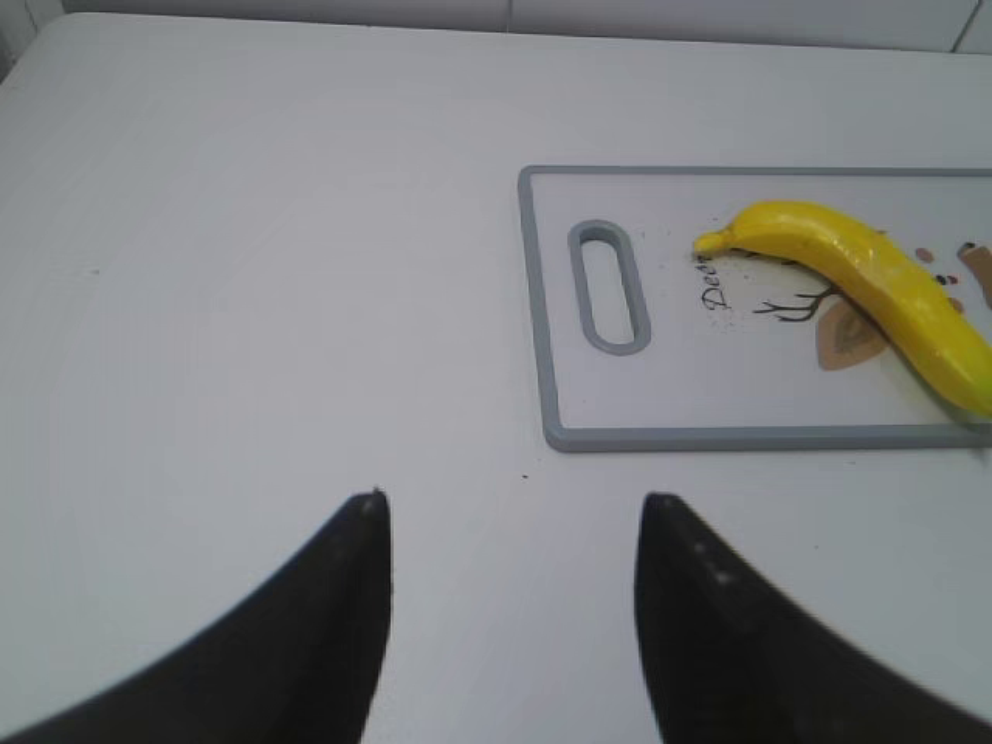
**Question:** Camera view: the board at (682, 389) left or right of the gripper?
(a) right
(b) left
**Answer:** a

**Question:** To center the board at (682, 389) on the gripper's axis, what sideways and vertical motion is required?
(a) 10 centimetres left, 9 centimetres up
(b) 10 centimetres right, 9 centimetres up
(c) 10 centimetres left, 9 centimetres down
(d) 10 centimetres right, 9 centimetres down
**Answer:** d

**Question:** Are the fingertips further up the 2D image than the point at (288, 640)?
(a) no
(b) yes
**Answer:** b

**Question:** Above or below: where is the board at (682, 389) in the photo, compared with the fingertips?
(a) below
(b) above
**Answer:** b

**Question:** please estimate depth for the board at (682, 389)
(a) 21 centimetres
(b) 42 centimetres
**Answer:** b

